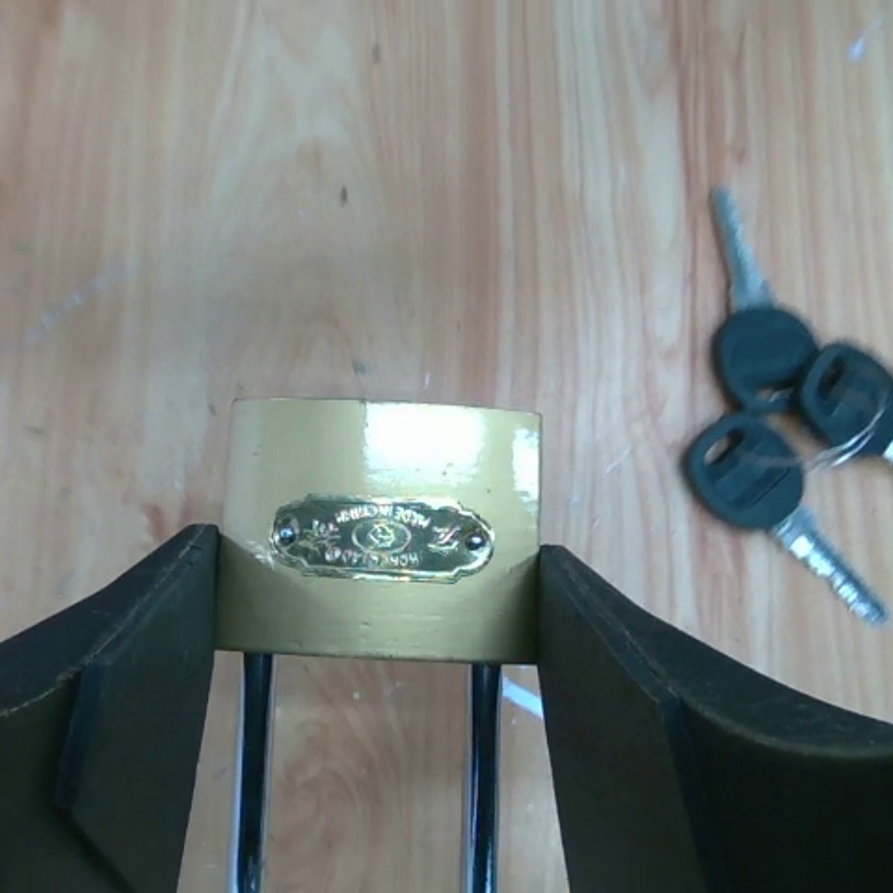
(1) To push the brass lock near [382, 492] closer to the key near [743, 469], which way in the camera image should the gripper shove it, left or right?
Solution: right
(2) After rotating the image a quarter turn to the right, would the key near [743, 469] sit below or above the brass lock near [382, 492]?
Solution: below
